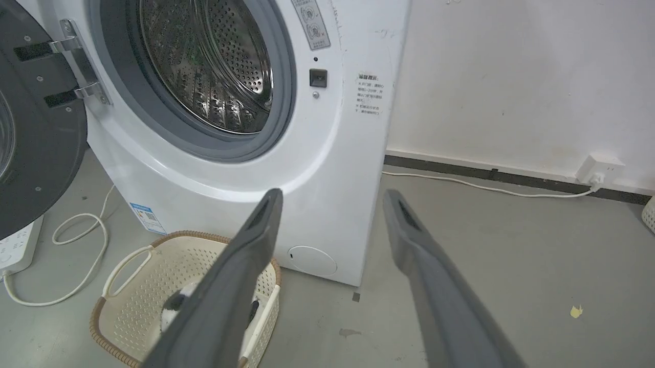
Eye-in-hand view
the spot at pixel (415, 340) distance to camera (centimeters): 50.7
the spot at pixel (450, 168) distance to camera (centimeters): 90.4
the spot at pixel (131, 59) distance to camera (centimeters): 42.1
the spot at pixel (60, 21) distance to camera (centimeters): 36.3
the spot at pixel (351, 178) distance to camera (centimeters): 37.4
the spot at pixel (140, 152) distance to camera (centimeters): 49.7
